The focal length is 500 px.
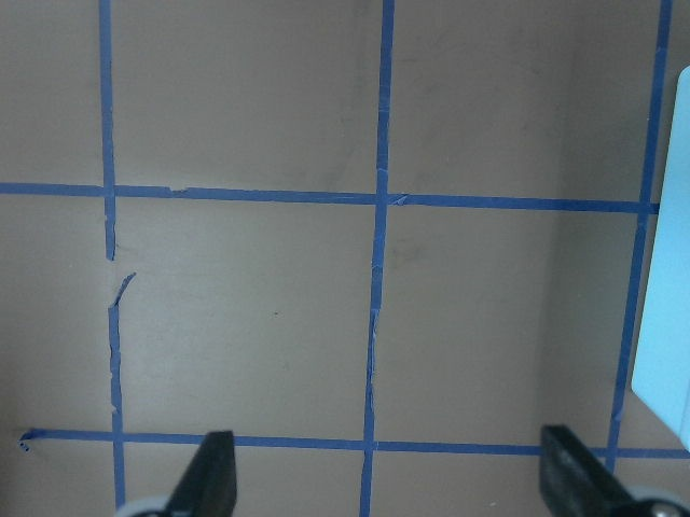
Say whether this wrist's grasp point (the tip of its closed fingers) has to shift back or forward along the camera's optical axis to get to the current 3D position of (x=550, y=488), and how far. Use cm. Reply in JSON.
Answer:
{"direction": "back", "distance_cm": 2.2}

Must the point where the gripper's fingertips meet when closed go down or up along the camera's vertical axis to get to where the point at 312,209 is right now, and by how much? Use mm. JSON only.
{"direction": "up", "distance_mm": 102}

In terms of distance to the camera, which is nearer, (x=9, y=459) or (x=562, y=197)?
(x=562, y=197)

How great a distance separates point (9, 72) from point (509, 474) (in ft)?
1.961

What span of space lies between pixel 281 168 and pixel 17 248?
0.258m

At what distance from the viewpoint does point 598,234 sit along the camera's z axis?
45.6cm

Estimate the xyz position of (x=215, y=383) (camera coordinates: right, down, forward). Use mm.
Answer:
(-127, 121, 483)

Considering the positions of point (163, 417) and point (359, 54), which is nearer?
point (359, 54)

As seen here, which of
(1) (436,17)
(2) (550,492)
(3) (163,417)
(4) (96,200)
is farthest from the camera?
(3) (163,417)

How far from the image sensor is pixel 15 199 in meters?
0.457

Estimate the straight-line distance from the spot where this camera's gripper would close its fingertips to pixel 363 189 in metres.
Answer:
0.316

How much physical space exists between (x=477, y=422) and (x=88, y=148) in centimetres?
44.3

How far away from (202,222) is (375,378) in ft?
0.719

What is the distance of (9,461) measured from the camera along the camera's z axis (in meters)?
0.499

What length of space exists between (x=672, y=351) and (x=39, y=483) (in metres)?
0.607

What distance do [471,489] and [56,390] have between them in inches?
16.51

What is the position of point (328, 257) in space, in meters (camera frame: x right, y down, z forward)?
(-0.017, -0.001, 0.462)

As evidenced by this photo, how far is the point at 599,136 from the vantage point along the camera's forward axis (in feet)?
1.451

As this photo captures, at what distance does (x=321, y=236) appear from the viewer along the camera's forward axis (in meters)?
0.459

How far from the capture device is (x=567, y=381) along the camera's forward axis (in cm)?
48.0

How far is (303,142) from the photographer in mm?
446

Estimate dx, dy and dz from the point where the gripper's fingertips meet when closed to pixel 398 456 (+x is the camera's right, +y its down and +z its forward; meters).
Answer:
(0.039, 0.137, 0.333)

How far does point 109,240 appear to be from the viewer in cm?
46.2

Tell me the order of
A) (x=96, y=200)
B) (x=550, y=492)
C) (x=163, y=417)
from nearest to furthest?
(x=550, y=492) → (x=96, y=200) → (x=163, y=417)

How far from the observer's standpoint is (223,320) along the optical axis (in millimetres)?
473

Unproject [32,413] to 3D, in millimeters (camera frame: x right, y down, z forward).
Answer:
(-309, 152, 491)

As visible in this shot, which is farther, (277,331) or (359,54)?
(277,331)
